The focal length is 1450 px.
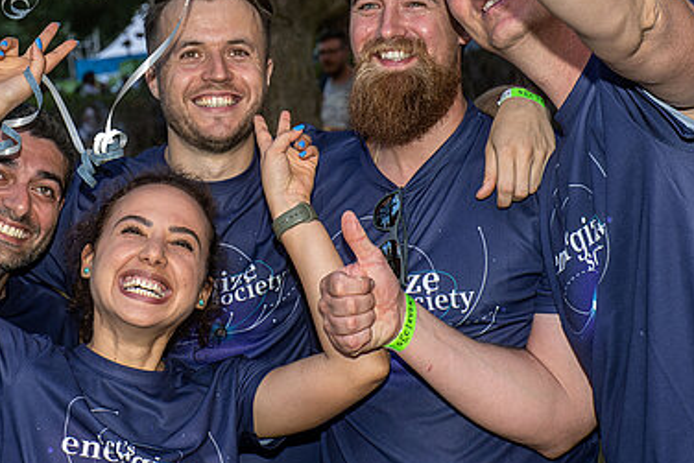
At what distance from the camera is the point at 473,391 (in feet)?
9.03

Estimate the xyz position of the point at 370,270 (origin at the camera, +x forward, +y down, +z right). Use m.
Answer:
(2.65, 0.07, 0.04)

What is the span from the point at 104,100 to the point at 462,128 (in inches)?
369

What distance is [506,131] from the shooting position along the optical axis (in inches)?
118

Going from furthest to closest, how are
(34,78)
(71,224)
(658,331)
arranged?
(71,224)
(34,78)
(658,331)

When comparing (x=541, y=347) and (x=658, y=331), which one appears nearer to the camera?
(x=658, y=331)

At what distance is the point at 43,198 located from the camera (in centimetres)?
323

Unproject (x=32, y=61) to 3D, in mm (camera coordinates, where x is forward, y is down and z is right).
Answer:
(2888, -343, -636)

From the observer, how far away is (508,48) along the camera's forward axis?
2.82m

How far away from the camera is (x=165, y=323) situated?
115 inches

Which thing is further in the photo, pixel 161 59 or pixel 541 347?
pixel 161 59

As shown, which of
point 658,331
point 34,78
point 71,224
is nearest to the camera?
point 658,331

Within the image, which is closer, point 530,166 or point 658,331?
point 658,331

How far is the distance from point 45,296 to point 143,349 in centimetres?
56

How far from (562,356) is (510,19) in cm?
66

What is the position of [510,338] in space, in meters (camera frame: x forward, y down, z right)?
(2.96, 0.21, 0.32)

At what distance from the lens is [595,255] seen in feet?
8.60

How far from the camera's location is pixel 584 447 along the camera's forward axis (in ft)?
9.91

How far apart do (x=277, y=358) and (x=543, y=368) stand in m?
0.66

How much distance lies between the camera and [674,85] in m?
2.18

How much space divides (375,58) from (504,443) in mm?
871

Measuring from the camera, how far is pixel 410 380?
293 cm

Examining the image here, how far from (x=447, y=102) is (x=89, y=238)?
832mm
